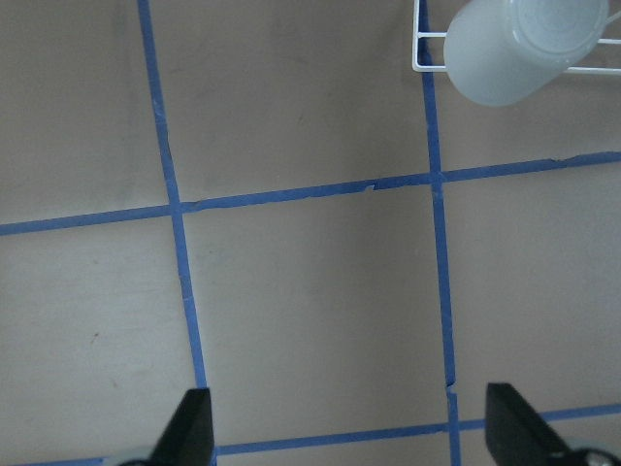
1. Can you tell how far the cup is from the camera?
243 mm.
2. Can you measure the surface at (44, 433) to the surface at (595, 99)?
608 mm.
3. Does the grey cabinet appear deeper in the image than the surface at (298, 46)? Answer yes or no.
I can't find the grey cabinet in this picture.
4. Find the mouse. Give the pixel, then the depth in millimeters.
I'd need a view that shows the mouse, and this one doesn't.
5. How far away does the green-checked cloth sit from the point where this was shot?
I can't answer that: there isn't a green-checked cloth in the photo.
